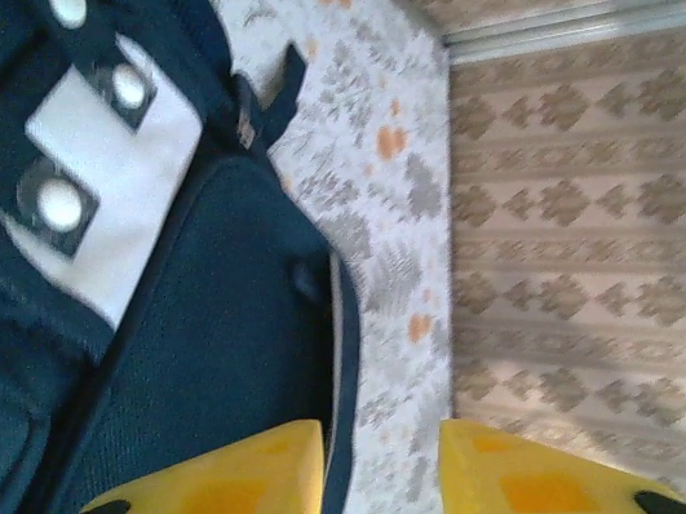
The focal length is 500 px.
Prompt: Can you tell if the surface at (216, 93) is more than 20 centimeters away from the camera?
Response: Yep

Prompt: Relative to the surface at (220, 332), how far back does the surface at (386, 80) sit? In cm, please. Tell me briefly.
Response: by 35.6 centimeters

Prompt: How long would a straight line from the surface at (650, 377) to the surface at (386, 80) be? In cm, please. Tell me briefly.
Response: Best guess: 54.5 centimeters.

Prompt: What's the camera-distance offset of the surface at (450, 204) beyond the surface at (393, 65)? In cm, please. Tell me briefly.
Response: 17.6 centimeters more distance.

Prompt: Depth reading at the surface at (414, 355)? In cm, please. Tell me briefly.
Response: That's 65.1 centimeters.

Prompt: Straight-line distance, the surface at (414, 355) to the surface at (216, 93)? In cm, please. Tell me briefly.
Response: Best guess: 48.3 centimeters.

